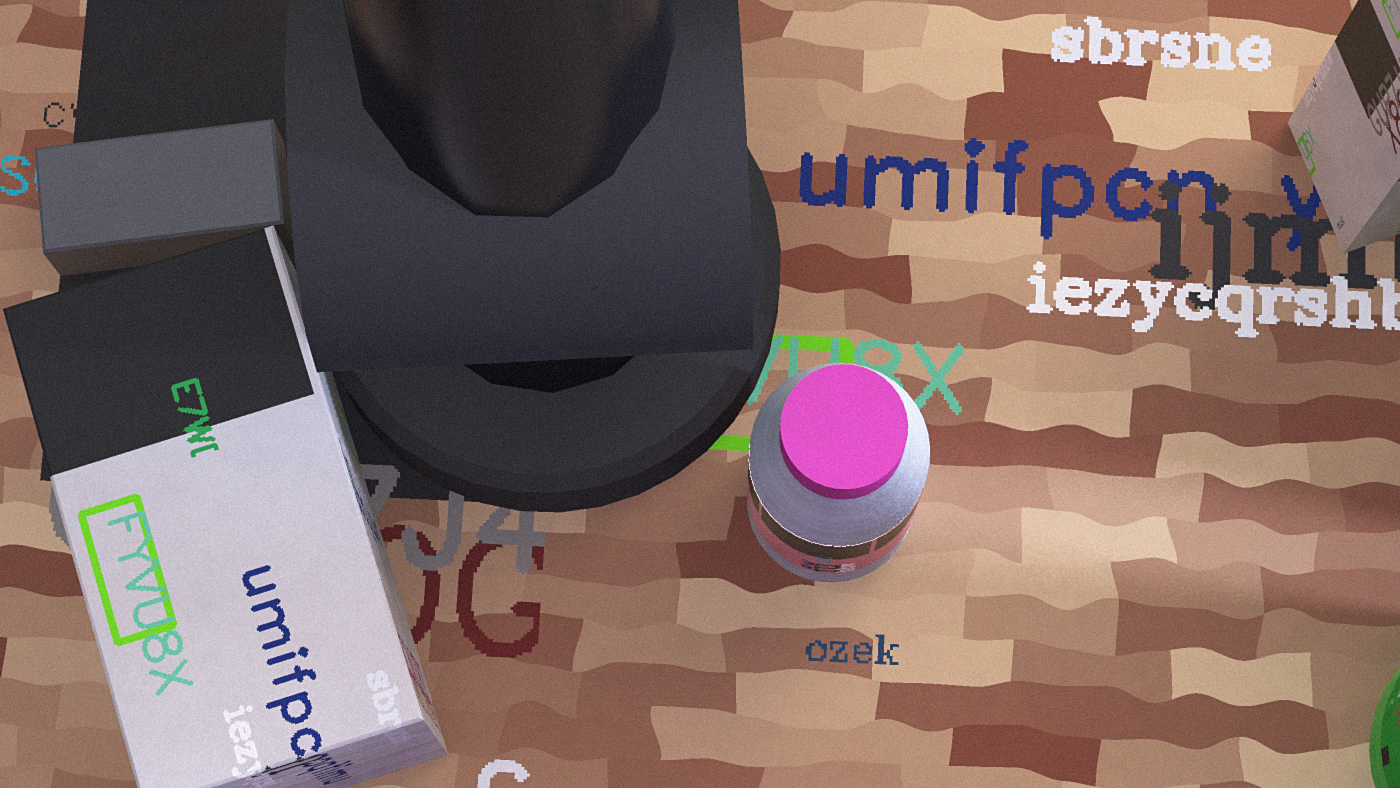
In this image, the depth of the bottle @ x=835, y=471 is roughly 751 millimeters.
Measured from the camera, the box @ x=222, y=526 is 765 millimeters away.
Judging by eye, the block @ x=160, y=194 is 836 millimeters from the camera.
The camera sees the surface at x=753, y=395 at a depth of 849 millimeters.
The distance between the camera and the surface at x=1038, y=526 comes out to 841 millimeters.
